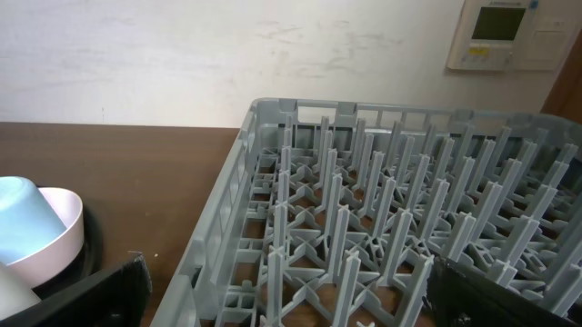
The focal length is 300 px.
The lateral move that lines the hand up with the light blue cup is 0.230 metres to the left.
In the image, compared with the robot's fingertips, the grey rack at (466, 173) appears higher.
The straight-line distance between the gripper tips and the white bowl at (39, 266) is 0.284 metres.
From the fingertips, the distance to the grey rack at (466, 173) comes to 0.349 metres.
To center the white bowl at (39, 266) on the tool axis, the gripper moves 0.223 metres to the left and 0.122 metres down.
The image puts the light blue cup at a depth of 0.260 metres.
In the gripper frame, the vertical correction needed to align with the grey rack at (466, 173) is 0.092 metres down.
